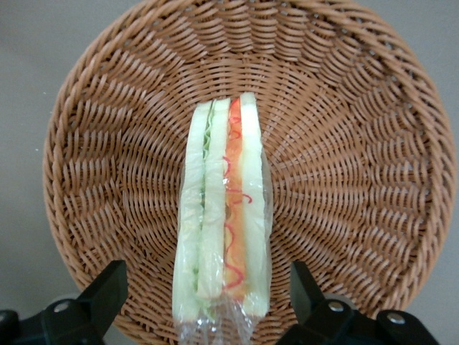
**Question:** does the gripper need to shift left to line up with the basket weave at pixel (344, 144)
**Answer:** No

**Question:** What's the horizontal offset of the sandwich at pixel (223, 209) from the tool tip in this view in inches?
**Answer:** 0.3 inches to the right

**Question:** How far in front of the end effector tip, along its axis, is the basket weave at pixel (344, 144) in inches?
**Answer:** 2.9 inches

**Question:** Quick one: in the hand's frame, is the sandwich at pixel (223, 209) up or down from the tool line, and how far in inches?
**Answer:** 1.4 inches up

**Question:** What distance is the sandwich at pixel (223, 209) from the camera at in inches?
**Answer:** 6.1 inches

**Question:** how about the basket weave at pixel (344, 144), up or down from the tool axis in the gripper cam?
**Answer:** Up

